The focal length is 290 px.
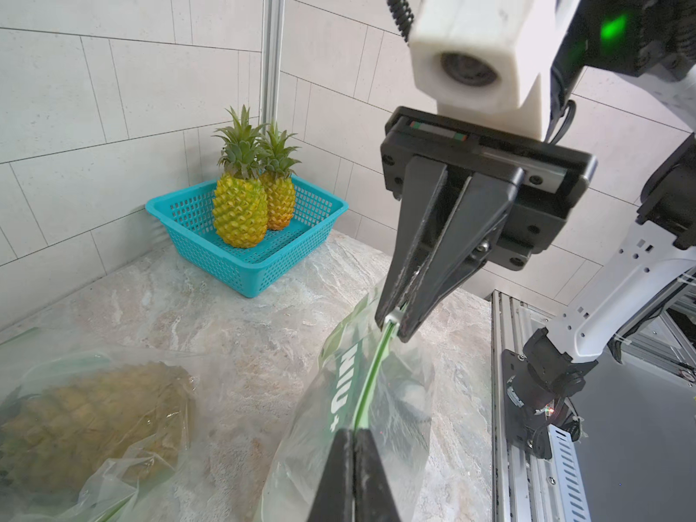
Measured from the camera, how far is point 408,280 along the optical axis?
147 mm

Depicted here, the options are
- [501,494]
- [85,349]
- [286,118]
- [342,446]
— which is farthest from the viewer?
[286,118]

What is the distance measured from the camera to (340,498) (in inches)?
2.47

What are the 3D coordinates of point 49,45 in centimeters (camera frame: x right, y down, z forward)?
(-36.2, -24.7, 37.9)

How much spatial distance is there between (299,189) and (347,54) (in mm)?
302

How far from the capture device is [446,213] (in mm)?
154

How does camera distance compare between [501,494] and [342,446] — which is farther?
[501,494]

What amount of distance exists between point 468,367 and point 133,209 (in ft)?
2.242

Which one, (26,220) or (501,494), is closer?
(501,494)

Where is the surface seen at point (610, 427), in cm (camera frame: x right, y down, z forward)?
(47.9, 28.4, 49.9)

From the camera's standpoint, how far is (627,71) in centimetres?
18.2

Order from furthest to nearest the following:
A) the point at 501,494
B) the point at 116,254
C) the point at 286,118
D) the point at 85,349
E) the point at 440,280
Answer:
the point at 286,118 → the point at 116,254 → the point at 85,349 → the point at 501,494 → the point at 440,280

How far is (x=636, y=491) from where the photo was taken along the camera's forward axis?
0.419 m

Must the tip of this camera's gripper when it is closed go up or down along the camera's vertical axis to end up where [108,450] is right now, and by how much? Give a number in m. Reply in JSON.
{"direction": "down", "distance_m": 0.101}

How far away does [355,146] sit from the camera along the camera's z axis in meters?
0.750

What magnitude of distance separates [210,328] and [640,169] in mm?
849

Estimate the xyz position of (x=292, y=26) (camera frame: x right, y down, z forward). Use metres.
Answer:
(-0.125, -0.494, 0.685)

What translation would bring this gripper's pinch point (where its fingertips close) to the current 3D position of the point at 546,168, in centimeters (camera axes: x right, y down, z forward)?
(9.2, -9.6, 4.5)

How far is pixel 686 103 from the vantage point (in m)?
0.222

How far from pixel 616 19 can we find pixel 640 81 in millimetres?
89

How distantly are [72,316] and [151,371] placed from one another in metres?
0.255

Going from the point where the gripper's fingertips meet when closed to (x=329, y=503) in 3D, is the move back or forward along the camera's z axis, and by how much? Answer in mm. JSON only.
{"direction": "back", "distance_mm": 31}

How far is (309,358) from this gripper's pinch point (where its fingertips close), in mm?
409

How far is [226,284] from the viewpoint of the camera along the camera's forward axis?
1.831 ft

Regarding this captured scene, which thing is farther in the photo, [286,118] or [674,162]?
[286,118]

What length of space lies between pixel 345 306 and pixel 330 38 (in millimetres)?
555

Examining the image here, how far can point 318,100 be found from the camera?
28.83 inches
